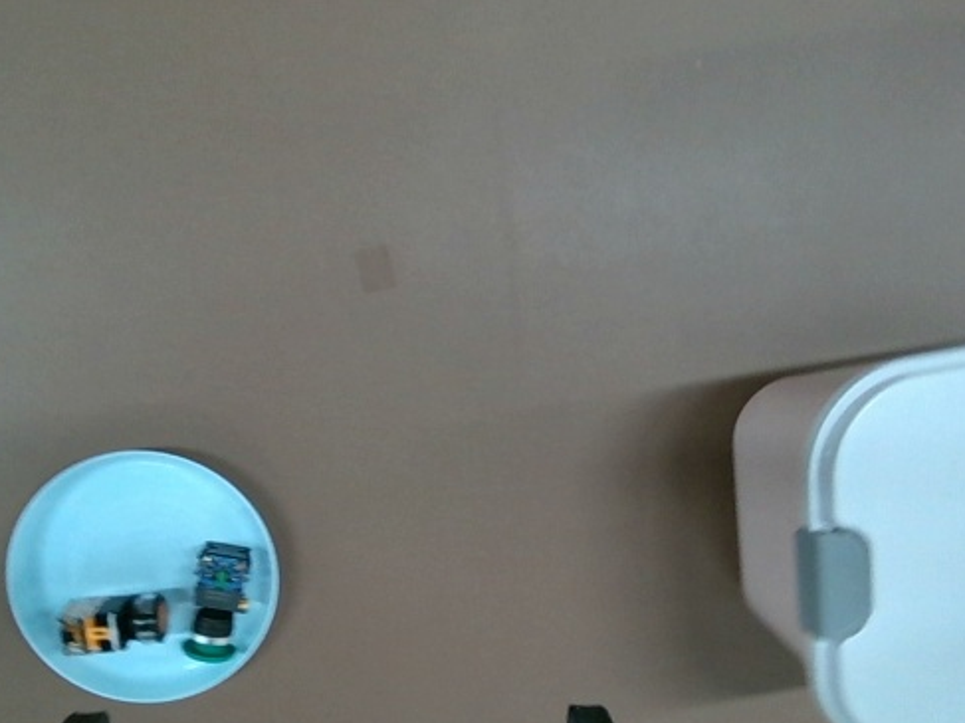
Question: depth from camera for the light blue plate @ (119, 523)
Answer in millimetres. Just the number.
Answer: 540

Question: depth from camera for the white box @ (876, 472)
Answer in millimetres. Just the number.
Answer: 412

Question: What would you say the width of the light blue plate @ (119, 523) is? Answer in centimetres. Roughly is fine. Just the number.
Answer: 19

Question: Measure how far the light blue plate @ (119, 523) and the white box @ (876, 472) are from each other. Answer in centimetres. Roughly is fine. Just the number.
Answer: 47

